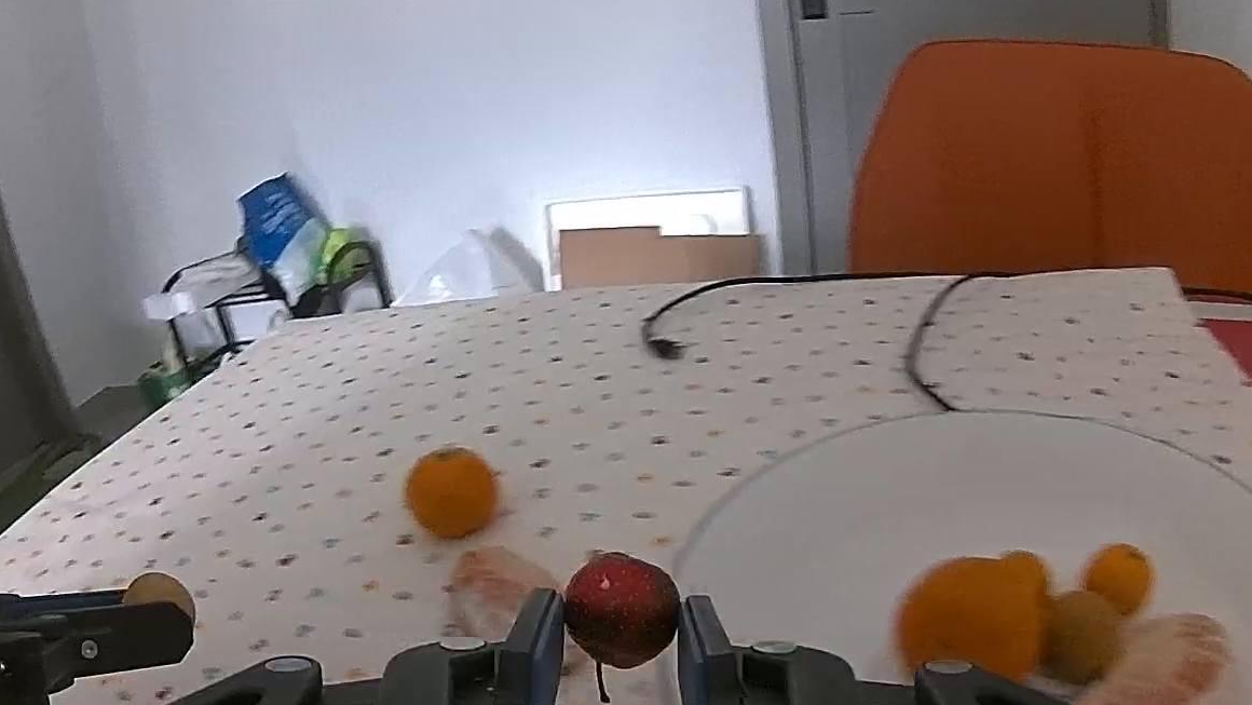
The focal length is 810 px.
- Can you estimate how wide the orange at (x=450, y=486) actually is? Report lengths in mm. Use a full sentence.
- The estimated width of the orange at (x=450, y=486) is 38 millimeters.
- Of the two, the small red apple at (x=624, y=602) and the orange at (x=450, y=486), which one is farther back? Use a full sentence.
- Comparing the small red apple at (x=624, y=602) with the orange at (x=450, y=486), the object at greater depth is the orange.
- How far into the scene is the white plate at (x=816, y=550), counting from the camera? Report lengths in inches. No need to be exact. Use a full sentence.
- The estimated depth of the white plate at (x=816, y=550) from the camera is 10 inches.
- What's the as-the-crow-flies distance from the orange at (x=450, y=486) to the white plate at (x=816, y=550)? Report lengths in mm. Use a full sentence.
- The Euclidean distance from the orange at (x=450, y=486) to the white plate at (x=816, y=550) measures 149 millimeters.
